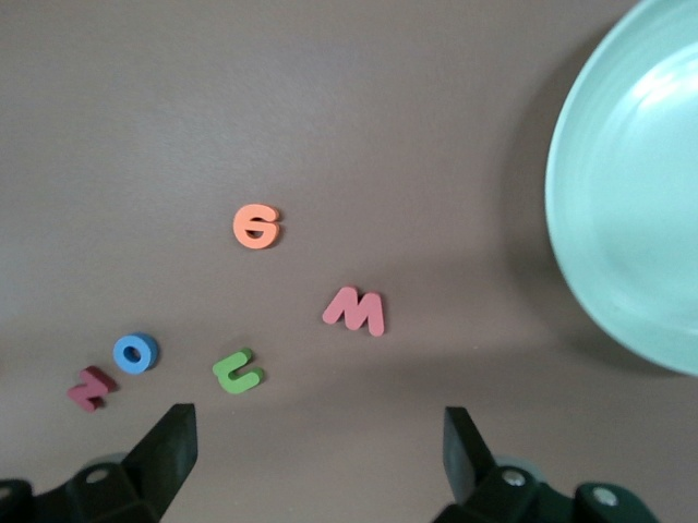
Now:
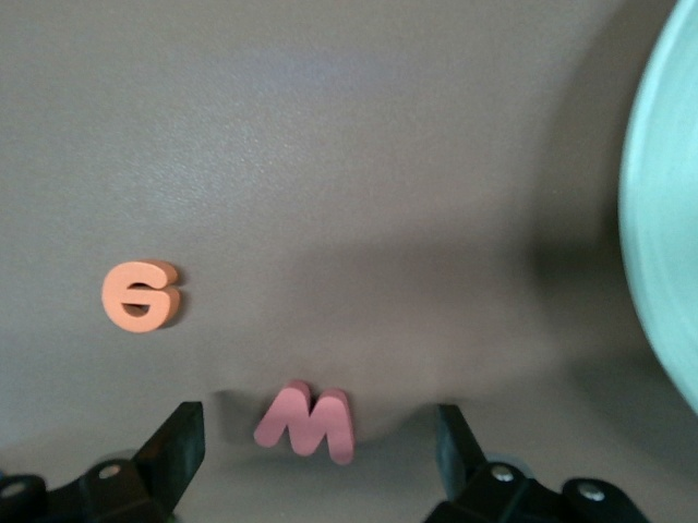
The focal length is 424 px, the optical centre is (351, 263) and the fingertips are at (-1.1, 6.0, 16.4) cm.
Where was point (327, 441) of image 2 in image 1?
[368, 323]
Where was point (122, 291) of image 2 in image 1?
[246, 222]
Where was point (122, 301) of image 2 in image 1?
[246, 228]
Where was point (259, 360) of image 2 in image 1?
[326, 272]
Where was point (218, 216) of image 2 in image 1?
[307, 178]
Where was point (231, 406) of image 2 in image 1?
[308, 301]
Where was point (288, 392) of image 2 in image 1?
[344, 289]
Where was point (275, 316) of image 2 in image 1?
[339, 244]
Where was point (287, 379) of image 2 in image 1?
[343, 284]
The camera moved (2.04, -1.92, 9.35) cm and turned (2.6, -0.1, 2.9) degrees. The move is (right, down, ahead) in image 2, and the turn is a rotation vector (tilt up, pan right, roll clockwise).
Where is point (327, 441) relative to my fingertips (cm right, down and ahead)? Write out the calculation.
Same point in image 1: (368, 323)
Lens distortion: small
Corrected for the turn = (368, 323) rotated by (-2.6, 0.1, -2.9) degrees = (372, 342)
Parallax in y = 342 − 441 = -99 px
Pixels from centre = 342 − 263 = 79 px
Depth = (focal length × move down − pixels from centre × move ahead) ÷ parallax = (424 × (-1.92) − 79 × 9.35) ÷ (-99) = (-814.08 − 738.65) ÷ (-99) = -1552.73 ÷ (-99) = 15.7 cm
Right of the camera = (x − centre x) × depth ÷ focal length = (327 − 351) × 15.7 ÷ 424 = -0.9 cm
Down from the camera = (y − centre y) × depth ÷ focal length = (441 − 263) × 15.7 ÷ 424 = 6.6 cm
From the fingertips = (right, down, depth) − fingertips = (-0.9, 6.6, 15.7) − (-1.1, 6.0, 16.4) = (0.2, 0.6, -0.7) cm
Is that point where the fingertips would close? yes
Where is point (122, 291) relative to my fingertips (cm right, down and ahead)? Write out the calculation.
Same point in image 1: (246, 222)
Lens distortion: small
Corrected for the turn = (246, 222) rotated by (-2.6, 0.1, -2.9) degrees = (246, 247)
Parallax in x = 246 − 122 = 124 px
Pixels from centre = 246 − 351 = -105 px
Depth = (focal length × move right − pixels from centre × move ahead) ÷ parallax = (424 × 2.04 − (-105) × 9.35) ÷ 124 = (864.96 − (-981.75)) ÷ 124 = 1846.71 ÷ 124 = 14.9 cm
Right of the camera = (x − centre x) × depth ÷ focal length = (122 − 351) × 14.9 ÷ 424 = -8.0 cm
Down from the camera = (y − centre y) × depth ÷ focal length = (291 − 263) × 14.9 ÷ 424 = 1.0 cm
From the fingertips = (right, down, depth) − fingertips = (-8.0, 1.0, 14.9) − (-1.1, 6.0, 16.4) = (-6.9, -5.0, -1.5) cm
Is that point where the fingertips would close? no
